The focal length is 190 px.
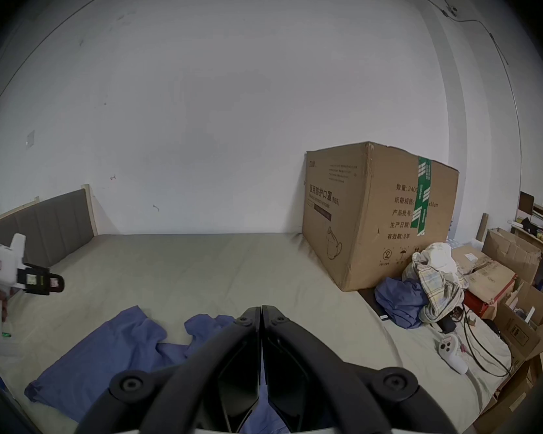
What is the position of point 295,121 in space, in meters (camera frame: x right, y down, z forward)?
(0.144, -0.559, 0.992)

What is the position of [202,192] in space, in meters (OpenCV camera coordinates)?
(-0.406, -0.150, 1.042)

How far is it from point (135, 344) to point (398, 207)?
855 mm

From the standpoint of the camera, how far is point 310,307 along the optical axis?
20.10 inches

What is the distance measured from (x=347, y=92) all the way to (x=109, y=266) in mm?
1632

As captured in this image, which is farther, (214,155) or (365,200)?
(214,155)

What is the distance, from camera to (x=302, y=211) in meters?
1.15

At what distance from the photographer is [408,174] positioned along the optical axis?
48.9 centimetres

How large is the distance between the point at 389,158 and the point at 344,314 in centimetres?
48.6

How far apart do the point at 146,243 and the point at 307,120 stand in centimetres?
117.4

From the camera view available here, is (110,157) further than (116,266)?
Yes

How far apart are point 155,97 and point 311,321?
137.1 centimetres

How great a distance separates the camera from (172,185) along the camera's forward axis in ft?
3.31

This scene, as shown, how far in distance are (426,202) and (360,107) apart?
2.659 feet

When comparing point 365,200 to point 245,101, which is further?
point 245,101

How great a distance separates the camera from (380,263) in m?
0.57

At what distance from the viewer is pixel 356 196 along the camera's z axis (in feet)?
1.77

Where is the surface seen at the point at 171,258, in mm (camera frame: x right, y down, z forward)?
(-458, 186, 755)

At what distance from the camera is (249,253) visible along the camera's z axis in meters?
0.84

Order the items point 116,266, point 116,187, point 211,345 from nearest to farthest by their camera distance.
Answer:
point 211,345
point 116,266
point 116,187

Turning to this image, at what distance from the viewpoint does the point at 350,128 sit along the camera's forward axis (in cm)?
103.2

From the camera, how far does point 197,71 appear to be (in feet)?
2.73

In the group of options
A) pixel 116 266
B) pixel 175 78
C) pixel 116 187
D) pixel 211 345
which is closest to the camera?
pixel 211 345
